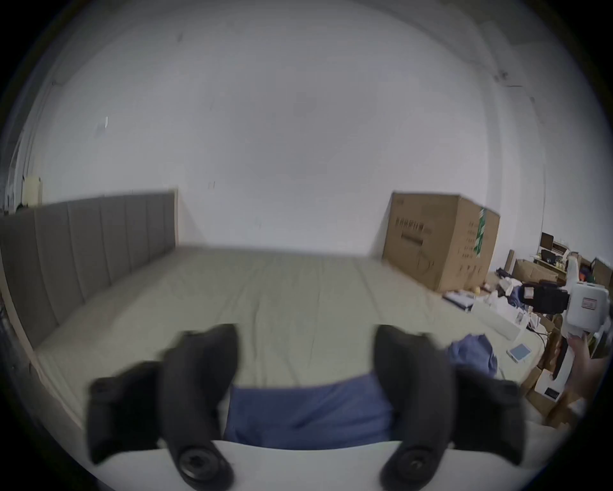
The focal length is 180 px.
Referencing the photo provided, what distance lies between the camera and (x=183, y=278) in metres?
0.640

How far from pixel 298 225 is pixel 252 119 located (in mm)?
782

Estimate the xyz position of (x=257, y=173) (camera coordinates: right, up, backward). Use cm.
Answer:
(-31.1, 46.1, -105.9)

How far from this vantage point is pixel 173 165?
3.102 ft

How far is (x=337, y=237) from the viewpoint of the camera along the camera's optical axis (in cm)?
124.4

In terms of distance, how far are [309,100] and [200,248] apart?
4.006 ft

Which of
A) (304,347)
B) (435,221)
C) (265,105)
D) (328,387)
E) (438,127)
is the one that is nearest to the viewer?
(328,387)

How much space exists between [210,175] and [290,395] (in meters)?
1.210

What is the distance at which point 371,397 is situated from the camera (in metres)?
0.258

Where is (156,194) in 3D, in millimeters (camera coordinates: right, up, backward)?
(-836, 289, -752)

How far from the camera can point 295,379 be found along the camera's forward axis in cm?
30.6

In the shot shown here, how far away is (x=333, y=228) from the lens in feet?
4.018

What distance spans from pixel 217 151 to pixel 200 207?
14.96 inches

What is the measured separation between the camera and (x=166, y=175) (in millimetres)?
954

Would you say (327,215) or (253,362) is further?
(327,215)

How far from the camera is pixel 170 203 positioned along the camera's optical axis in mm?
910

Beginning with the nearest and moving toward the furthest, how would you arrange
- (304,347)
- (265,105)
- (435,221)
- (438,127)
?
(304,347) → (435,221) → (265,105) → (438,127)

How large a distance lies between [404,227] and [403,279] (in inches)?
14.46

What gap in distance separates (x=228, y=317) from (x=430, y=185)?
1.648m

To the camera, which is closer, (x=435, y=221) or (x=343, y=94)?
(x=435, y=221)

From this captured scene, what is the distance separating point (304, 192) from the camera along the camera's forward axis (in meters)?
1.134

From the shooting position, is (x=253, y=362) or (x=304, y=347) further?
(x=304, y=347)

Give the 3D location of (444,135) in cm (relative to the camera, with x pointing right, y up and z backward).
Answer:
(125.9, 101.1, -112.7)
